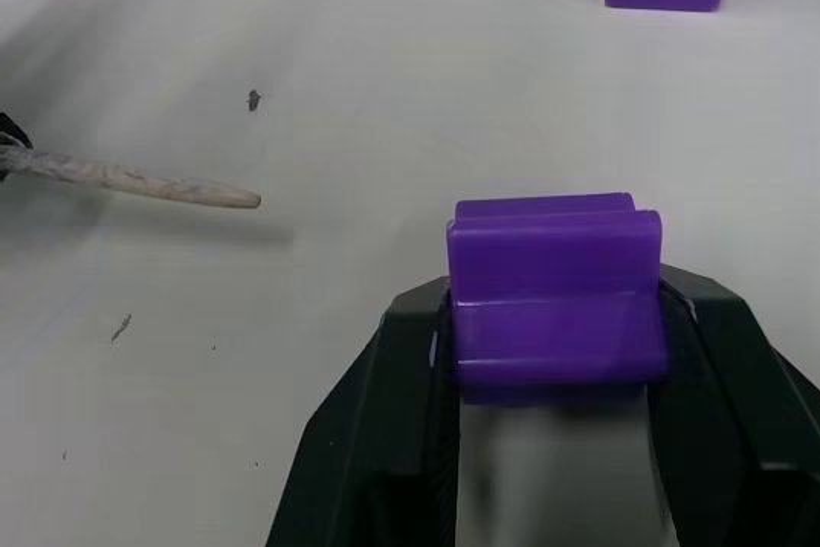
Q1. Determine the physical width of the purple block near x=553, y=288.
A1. Something like 2.9 centimetres.

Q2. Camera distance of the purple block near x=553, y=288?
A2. The purple block near x=553, y=288 sits about 8.4 centimetres away.

